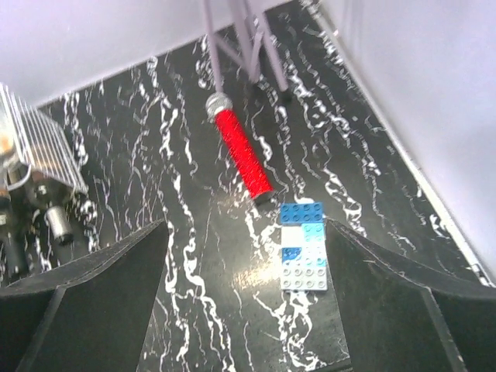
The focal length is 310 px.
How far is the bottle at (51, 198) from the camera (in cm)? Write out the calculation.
Real size ≈ 12.2 cm
Endpoints: (34, 171), (72, 229)
Size in pixels = sqrt((72 - 34)^2 + (229 - 171)^2) = 69 px
Distance from the camera = focal length * real size / size in pixels = 310 * 12.2 / 69 = 54.8 cm
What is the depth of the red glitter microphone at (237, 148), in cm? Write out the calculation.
Real size ≈ 3.7 cm
Endpoints: (230, 152), (248, 143)
Size in pixels = sqrt((248 - 230)^2 + (152 - 143)^2) = 20 px
Distance from the camera = focal length * real size / size in pixels = 310 * 3.7 / 20 = 57.4 cm
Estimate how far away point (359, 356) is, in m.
0.105
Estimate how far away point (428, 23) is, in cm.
36.1
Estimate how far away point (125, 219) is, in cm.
56.8
